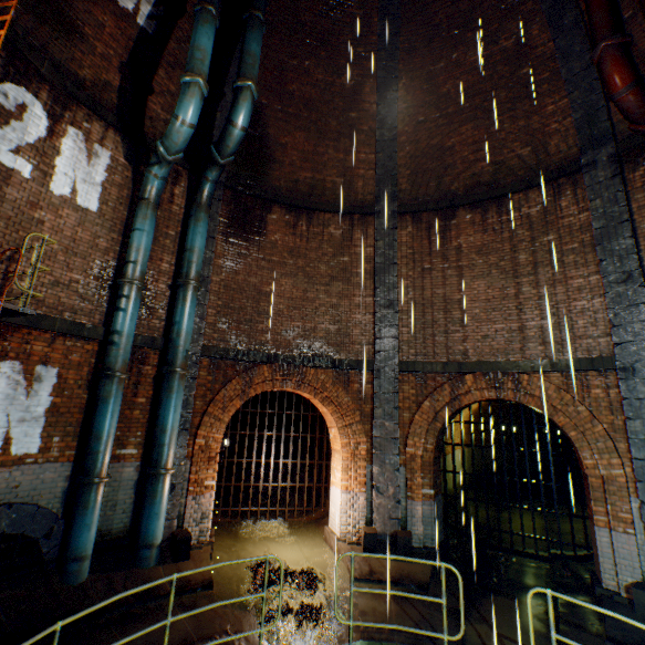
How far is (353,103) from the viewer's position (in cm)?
1152

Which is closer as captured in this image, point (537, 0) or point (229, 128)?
point (229, 128)

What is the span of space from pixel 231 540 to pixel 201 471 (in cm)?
272

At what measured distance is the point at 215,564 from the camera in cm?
522

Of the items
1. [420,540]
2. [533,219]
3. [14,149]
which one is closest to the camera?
[14,149]

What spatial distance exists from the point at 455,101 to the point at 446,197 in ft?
9.90

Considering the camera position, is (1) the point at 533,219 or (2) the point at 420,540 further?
(1) the point at 533,219

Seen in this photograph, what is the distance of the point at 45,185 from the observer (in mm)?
6806

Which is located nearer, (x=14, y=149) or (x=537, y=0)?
(x=14, y=149)

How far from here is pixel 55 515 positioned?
6.48m

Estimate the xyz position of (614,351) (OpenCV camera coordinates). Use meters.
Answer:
(6.21, 0.60, 7.73)

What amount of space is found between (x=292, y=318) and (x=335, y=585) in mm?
6375

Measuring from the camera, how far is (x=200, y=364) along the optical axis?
29.6ft

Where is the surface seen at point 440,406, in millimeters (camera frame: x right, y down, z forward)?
(3120, 2213, 9522)

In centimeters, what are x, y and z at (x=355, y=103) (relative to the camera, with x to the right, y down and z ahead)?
(109, -724, 1153)

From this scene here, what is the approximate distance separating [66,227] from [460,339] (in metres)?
9.78

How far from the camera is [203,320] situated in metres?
9.04

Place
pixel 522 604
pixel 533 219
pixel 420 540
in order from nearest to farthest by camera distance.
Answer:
pixel 522 604 < pixel 420 540 < pixel 533 219

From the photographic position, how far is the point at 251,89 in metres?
8.05

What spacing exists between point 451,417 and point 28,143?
37.8 feet

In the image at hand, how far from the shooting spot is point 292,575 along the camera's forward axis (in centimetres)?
822

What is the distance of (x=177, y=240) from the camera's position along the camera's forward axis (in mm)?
9124

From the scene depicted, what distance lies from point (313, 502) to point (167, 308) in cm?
794
